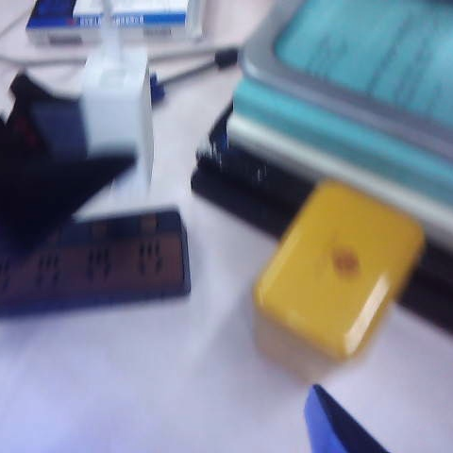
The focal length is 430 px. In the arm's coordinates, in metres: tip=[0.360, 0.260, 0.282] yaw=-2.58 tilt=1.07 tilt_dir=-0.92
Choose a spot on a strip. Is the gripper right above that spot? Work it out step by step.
Strip: at (78, 270)
Going straight down, the gripper lands at: (223, 444)
Error right in the image ≈ -0.110 m
Error up in the image ≈ 0.121 m
Image right, in the arm's axes = (cos(yaw), sin(yaw)) = (cos(-2.58), sin(-2.58)) = (-0.846, -0.533)
Image up, in the arm's axes = (-sin(yaw), cos(yaw)) = (0.533, -0.846)
Move = error right × image right + error up × image up = -0.110 × (-0.846, -0.533) + 0.121 × (0.533, -0.846) = (0.158, -0.044) m
New position = tip + move = (0.360, 0.260) + (0.158, -0.044) = (0.518, 0.216) m
Distance to move = √(0.158² + (-0.044)²) = 0.164 m
Lined up (within 0.02 m)? 0.164 ≥ 0.02, so no
